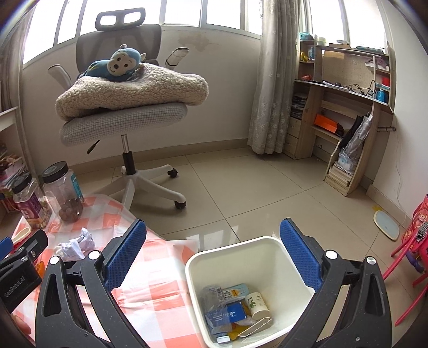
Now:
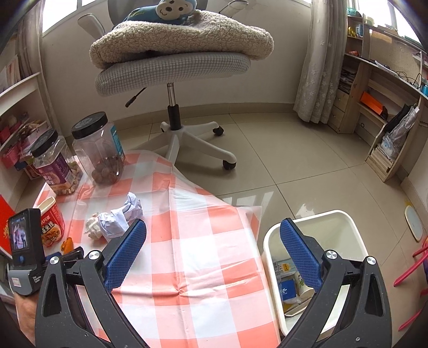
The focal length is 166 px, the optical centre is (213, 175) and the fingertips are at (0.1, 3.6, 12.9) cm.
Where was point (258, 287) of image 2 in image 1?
[179, 303]
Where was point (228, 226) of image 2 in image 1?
[157, 255]
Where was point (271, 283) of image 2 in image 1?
[191, 301]
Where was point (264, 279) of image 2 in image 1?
[185, 298]
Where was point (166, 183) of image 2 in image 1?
[112, 222]
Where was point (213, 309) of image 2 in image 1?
[143, 318]
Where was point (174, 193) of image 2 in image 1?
[117, 230]
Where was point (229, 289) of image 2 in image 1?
[155, 304]
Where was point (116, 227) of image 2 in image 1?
[72, 251]
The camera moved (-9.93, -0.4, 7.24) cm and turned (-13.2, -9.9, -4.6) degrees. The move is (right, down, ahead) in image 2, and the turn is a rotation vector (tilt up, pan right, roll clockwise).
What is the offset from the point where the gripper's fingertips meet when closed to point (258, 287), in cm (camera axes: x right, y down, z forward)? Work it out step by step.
In image 1: (179, 303)
Lens distortion: too large to triangulate
Depth by eye ≈ 19.9 cm
Right of the camera ≈ 6.6 cm
Down from the camera ≈ 16.8 cm
Offset = (right, down, depth) − fingertips = (6.6, 16.8, 19.9) − (0.1, 3.6, 12.9) = (6.5, 13.2, 7.0) cm
Between the fingers? no
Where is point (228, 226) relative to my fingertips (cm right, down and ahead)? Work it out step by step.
In image 1: (157, 255)
Lens distortion: too large to triangulate
Depth by eye ≈ 28.0 cm
Right of the camera ≈ 2.6 cm
Down from the camera ≈ 9.1 cm
Offset = (right, down, depth) − fingertips = (2.6, 9.1, 28.0) − (0.1, 3.6, 12.9) = (2.5, 5.5, 15.1) cm
Between the fingers? no
